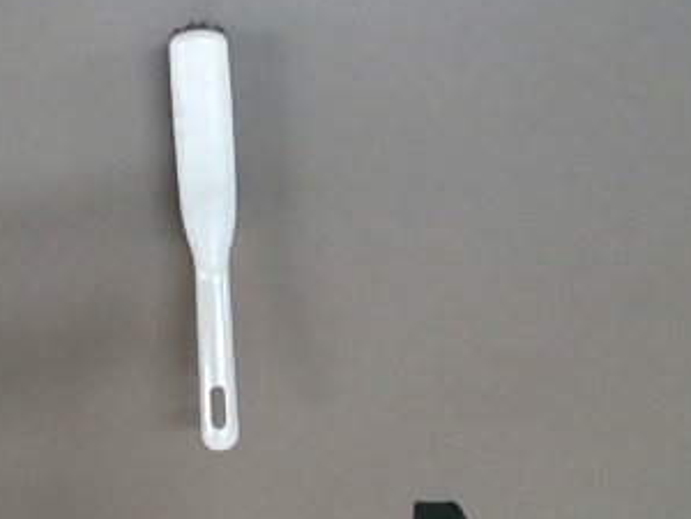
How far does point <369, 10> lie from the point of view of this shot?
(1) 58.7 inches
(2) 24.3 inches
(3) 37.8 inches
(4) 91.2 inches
(2) 24.3 inches
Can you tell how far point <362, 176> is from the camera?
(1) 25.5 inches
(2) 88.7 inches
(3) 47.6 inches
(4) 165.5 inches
(1) 25.5 inches
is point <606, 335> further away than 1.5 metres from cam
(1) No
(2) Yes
(1) No
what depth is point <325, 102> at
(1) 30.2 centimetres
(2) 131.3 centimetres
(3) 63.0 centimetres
(3) 63.0 centimetres
